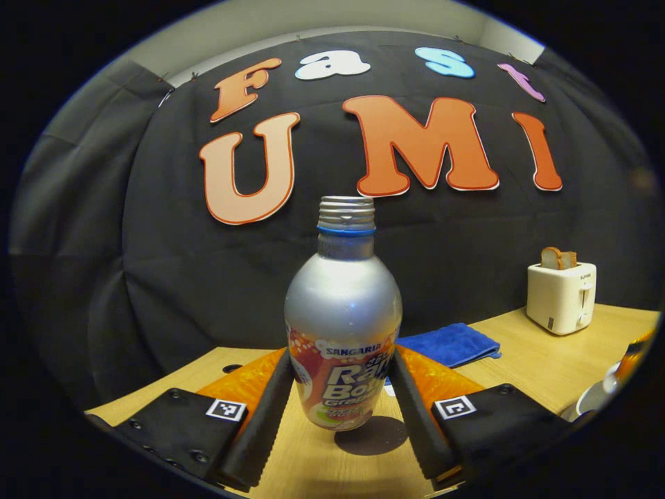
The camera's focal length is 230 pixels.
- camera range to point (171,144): 50.5 centimetres
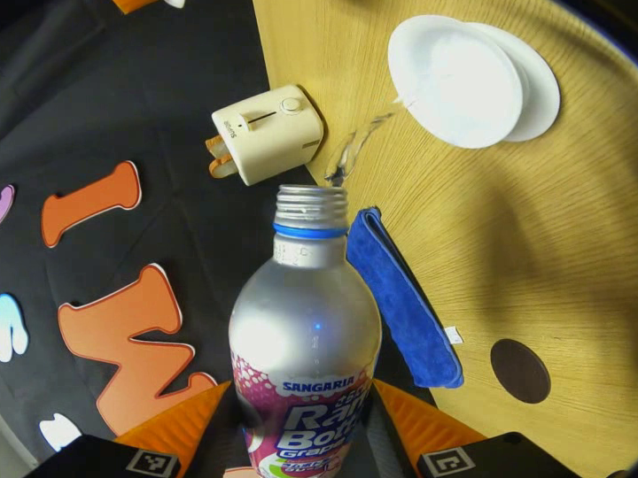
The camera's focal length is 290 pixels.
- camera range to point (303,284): 8.9 centimetres
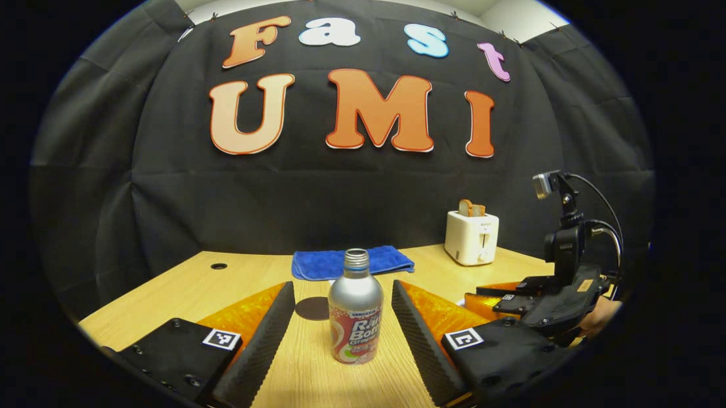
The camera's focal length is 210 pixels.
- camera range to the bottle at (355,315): 19.0 centimetres
